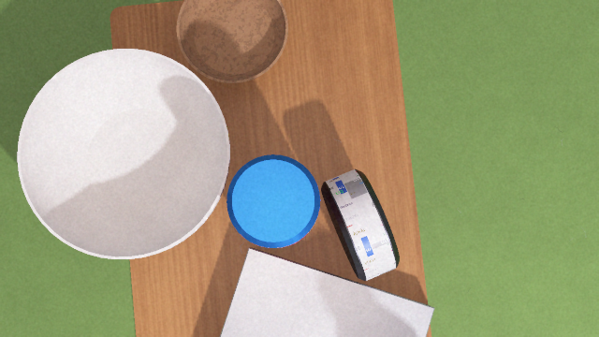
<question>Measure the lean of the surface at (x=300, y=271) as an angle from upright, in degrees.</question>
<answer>90 deg.</answer>
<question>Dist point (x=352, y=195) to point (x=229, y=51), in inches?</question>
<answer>7.0 inches.</answer>
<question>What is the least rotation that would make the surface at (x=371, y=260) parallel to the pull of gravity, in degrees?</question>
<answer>48 deg.</answer>
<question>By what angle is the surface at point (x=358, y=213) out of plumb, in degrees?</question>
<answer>79 deg.</answer>
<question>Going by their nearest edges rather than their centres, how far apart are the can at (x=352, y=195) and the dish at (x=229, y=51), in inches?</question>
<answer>4.1 inches.</answer>
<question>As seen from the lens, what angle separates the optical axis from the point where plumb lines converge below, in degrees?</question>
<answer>5 deg.</answer>
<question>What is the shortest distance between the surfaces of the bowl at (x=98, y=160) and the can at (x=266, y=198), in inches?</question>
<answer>0.3 inches.</answer>
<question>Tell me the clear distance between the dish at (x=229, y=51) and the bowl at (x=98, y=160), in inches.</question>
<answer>0.6 inches.</answer>
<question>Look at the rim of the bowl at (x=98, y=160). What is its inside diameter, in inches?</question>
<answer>6.3 inches.</answer>
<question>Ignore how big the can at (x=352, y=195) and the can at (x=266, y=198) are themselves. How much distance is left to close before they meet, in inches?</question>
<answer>0.2 inches.</answer>
